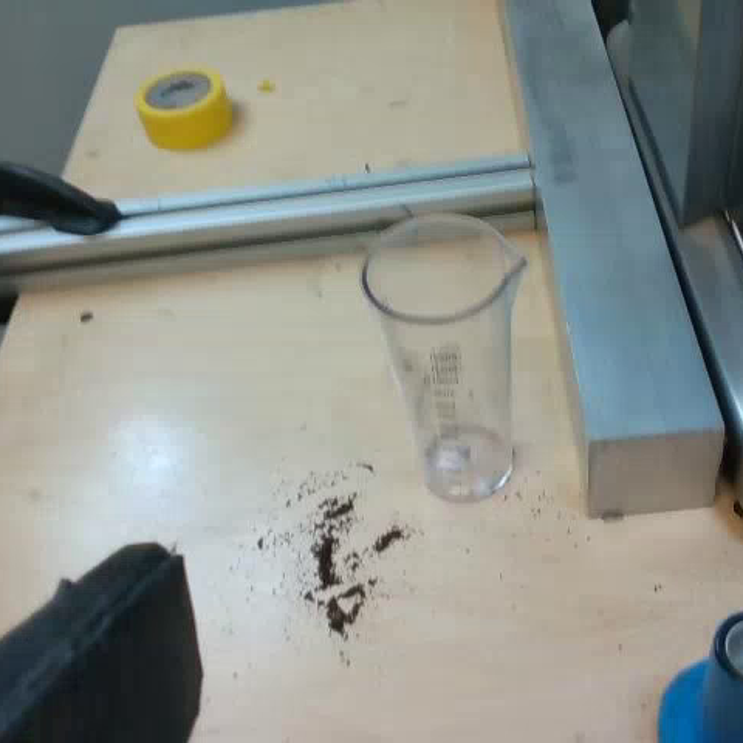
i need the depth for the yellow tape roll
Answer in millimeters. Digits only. 573
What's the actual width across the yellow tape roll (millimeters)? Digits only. 54
